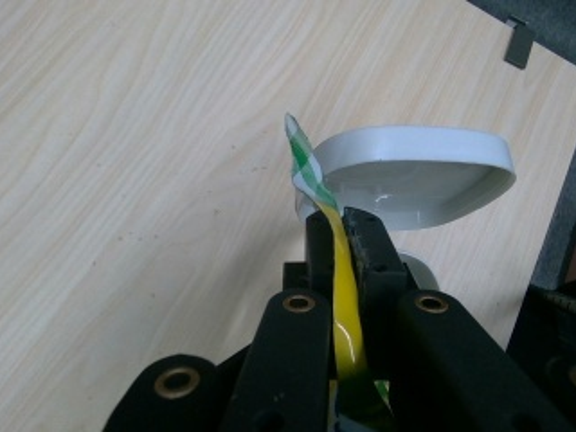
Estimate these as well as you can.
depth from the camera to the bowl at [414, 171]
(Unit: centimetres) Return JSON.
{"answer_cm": 14.1}

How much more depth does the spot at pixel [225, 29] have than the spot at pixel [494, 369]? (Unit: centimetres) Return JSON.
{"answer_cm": 27.1}

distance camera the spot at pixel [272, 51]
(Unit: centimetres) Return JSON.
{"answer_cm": 32.5}

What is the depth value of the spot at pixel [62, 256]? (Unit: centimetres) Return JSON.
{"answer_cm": 26.7}

